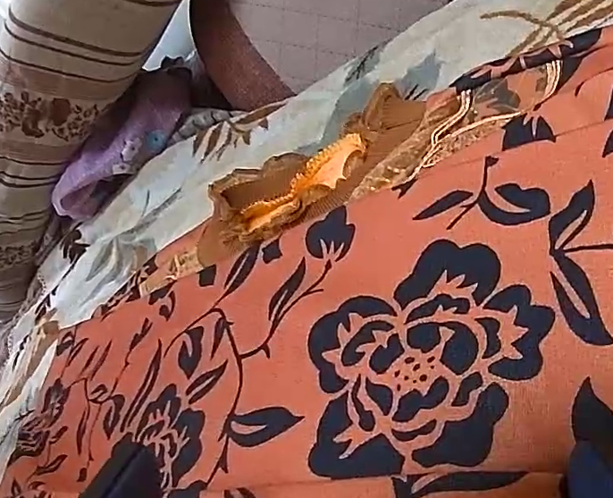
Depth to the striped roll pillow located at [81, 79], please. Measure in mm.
475 millimetres

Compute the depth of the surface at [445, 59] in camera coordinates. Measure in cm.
30.1 centimetres

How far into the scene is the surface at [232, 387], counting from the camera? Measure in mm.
195 millimetres

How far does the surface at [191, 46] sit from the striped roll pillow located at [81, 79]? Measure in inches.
6.9 inches

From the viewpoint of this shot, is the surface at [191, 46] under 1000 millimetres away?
yes

